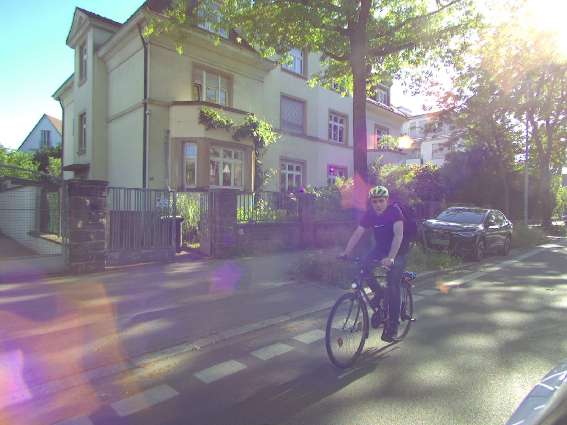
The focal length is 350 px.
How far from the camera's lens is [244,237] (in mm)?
9728

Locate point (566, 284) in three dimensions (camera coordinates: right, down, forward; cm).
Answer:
(578, 141, 752)

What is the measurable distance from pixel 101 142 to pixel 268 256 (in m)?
10.8

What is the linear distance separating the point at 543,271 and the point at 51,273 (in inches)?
439

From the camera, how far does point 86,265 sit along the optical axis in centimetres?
682

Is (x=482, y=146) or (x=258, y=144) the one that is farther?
(x=482, y=146)

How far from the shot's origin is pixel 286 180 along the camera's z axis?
18397mm

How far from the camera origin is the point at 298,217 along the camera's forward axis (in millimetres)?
11497

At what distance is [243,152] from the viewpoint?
14768 mm

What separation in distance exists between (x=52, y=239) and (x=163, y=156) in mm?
6037

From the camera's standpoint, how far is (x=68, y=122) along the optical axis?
812 inches

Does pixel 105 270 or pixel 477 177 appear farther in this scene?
pixel 477 177

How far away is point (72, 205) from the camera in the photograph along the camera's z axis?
264 inches

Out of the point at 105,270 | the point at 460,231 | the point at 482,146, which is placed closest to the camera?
the point at 105,270

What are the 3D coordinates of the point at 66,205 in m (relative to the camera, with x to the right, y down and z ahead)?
(-4.26, -0.14, 6.70)

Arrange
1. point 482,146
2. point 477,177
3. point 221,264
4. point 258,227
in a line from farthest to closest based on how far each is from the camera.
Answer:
1. point 482,146
2. point 477,177
3. point 258,227
4. point 221,264

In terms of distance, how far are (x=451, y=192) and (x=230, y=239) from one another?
23.8m

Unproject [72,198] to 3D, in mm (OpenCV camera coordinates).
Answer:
(-4117, -257, 6672)

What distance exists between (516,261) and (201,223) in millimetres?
9448

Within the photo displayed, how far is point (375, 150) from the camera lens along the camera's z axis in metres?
23.4

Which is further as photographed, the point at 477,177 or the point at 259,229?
the point at 477,177

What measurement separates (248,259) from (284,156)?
32.7 ft

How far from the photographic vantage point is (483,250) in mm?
11064
